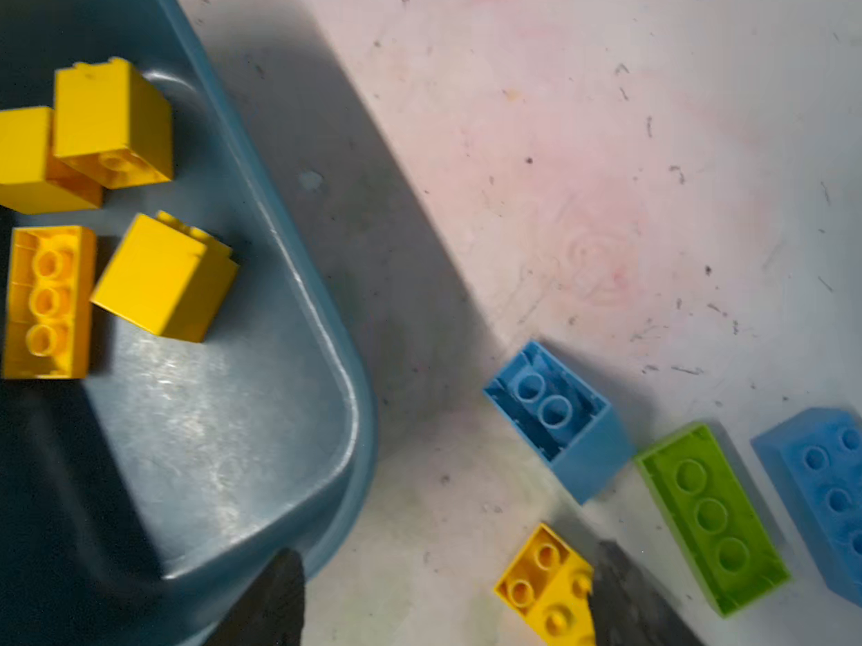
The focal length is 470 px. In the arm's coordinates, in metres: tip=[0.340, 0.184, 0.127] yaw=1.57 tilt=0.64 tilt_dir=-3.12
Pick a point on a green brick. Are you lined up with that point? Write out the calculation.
Green brick: at (688, 475)
Going straight down, the gripper lands at: (438, 470)
Gap right in the image ≈ 0.101 m
Gap up in the image ≈ 0.000 m
Image right, in the arm's axes = (cos(yaw), sin(yaw)) = (cos(1.57), sin(1.57)) = (0.001, 1.000)
Image up, in the arm's axes = (-sin(yaw), cos(yaw)) = (-1.000, 0.001)
Move = gap right × image right + gap up × image up = 0.101 × (0.001, 1.000) + 0.000 × (-1.000, 0.001) = (0.000, 0.101) m
Target = tip + move = (0.340, 0.184) + (0.000, 0.101) = (0.340, 0.285) m
Distance to move = √(0.000² + 0.101²) = 0.101 m
Lined up (within 0.02 m)? 0.101 ≥ 0.02, so no
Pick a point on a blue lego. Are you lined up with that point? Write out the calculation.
Blue lego: at (817, 454)
Going straight down, the gripper lands at: (438, 470)
Gap right in the image ≈ 0.150 m
Gap up in the image ≈ 0.008 m
Image right, in the arm's axes = (cos(yaw), sin(yaw)) = (cos(1.57), sin(1.57)) = (0.001, 1.000)
Image up, in the arm's axes = (-sin(yaw), cos(yaw)) = (-1.000, 0.001)
Move = gap right × image right + gap up × image up = 0.150 × (0.001, 1.000) + 0.008 × (-1.000, 0.001) = (-0.008, 0.150) m
Target = tip + move = (0.340, 0.184) + (-0.008, 0.150) = (0.332, 0.334) m
Distance to move = √((-0.008)² + 0.150²) = 0.150 m
Lined up (within 0.02 m)? 0.150 ≥ 0.02, so no
